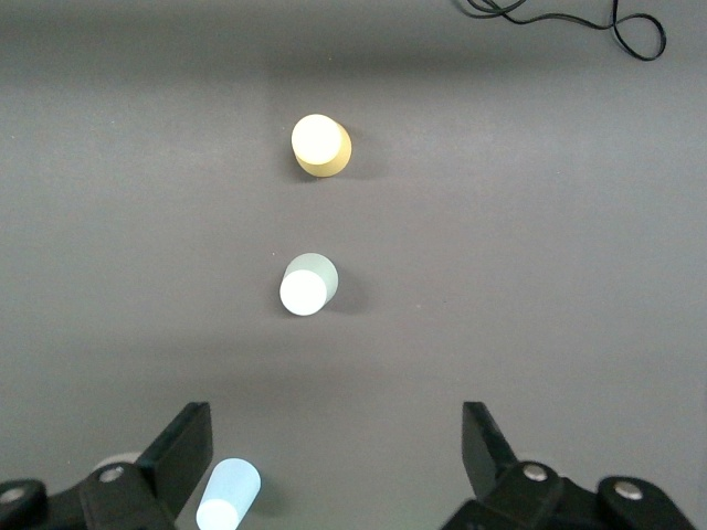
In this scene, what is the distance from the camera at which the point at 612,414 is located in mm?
620

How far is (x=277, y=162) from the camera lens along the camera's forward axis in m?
0.576

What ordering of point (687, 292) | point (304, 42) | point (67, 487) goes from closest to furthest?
point (304, 42)
point (687, 292)
point (67, 487)

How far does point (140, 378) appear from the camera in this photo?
0.625 meters

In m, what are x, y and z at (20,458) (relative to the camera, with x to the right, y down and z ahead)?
(-0.512, 0.293, 0.647)

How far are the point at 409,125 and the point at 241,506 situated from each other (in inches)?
22.07

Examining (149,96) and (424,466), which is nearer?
(149,96)

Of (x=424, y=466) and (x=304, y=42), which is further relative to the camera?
(x=424, y=466)

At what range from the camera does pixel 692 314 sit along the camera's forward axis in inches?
23.45

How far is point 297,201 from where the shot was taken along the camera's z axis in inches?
22.96

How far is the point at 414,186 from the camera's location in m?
0.577

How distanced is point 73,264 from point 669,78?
0.846 m

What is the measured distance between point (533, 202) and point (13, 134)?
71.2 cm

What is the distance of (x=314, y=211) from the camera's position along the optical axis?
1.919 ft

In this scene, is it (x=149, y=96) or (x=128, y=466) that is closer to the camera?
(x=128, y=466)

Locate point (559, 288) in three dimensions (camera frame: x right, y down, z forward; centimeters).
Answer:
(28.3, 3.1, 59.4)

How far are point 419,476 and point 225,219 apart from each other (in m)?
0.473

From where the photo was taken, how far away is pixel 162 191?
1.916 feet

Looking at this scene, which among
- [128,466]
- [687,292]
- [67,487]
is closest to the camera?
[128,466]

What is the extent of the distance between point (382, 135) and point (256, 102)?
0.566 ft

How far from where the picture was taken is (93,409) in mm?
634

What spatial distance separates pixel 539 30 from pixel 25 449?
0.947 meters

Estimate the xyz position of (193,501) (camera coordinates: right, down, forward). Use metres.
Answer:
(-0.254, 0.367, 0.661)
